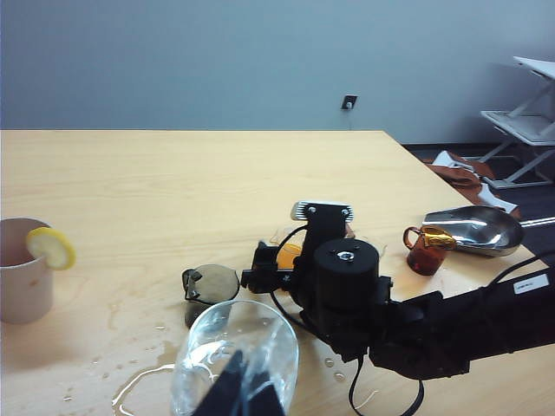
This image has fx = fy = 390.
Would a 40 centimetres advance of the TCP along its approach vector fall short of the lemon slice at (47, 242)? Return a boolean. False
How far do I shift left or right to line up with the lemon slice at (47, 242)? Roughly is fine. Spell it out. Twenty-one centimetres left.
